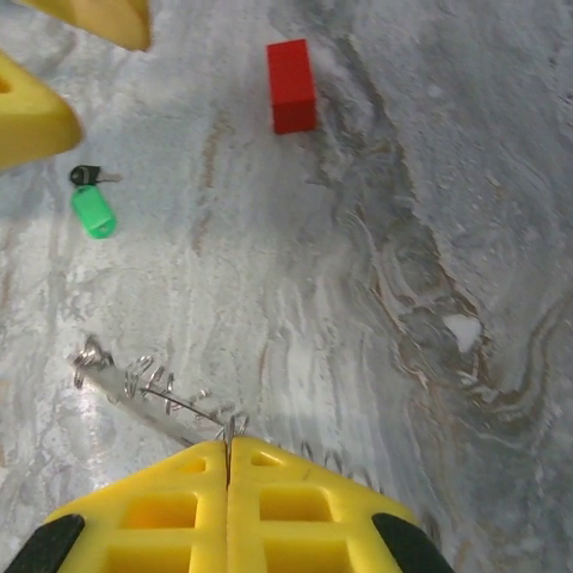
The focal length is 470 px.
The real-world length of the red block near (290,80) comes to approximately 6 centimeters.
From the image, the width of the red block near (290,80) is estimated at 3 centimeters.
